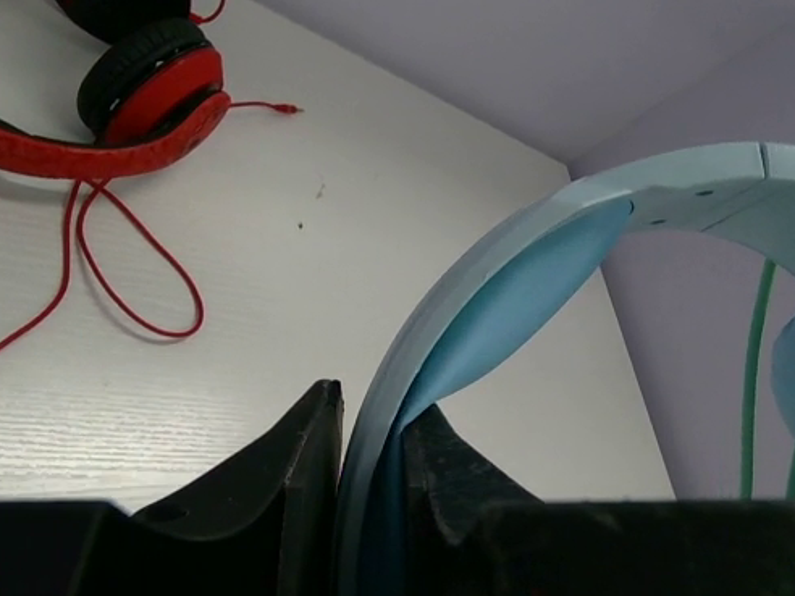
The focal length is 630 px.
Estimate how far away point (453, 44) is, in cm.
64.6
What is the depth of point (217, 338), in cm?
39.0
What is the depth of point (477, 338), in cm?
12.3
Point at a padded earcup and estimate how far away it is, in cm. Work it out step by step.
Location: (139, 54)
Endpoints: (80, 112), (190, 22)
Apparent size = √((190 − 80)² + (112 − 22)²) = 142 px
Real size ≈ 8.0 cm
Depth = focal length × real size ÷ apparent size = 630 × 8.0 ÷ 142 = 35.5 cm
